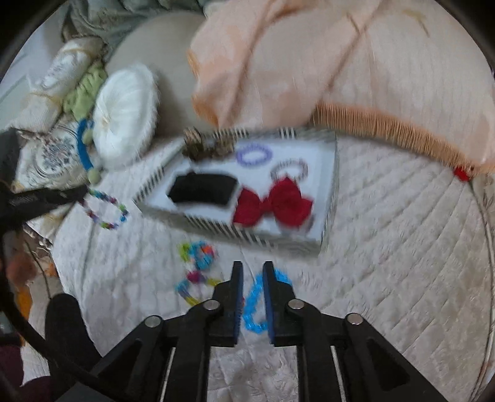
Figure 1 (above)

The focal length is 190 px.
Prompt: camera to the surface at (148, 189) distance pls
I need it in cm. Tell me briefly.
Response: Roughly 34.0 cm.

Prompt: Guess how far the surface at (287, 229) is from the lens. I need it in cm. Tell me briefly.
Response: 23.9 cm or so.

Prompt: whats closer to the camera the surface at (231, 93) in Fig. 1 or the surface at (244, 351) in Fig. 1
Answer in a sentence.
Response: It looks like the surface at (244, 351) in Fig. 1 is nearer.

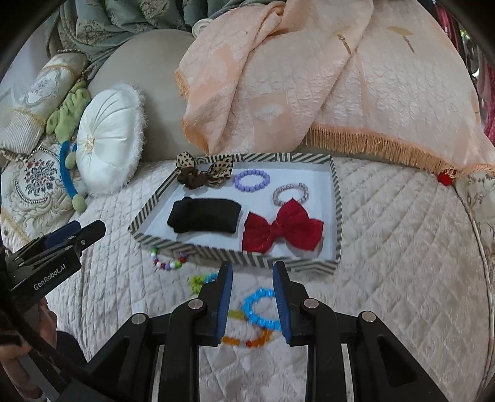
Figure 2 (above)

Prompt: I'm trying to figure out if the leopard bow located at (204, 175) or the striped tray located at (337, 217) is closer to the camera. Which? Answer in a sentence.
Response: The striped tray is nearer the lens.

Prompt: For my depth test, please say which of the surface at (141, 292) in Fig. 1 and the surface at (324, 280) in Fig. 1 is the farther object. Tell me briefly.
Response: The surface at (141, 292) in Fig. 1, I'd say.

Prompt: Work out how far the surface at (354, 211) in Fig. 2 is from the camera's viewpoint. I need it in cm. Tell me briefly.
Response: 27.1 cm, roughly.

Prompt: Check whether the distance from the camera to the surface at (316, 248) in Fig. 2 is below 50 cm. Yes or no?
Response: Yes

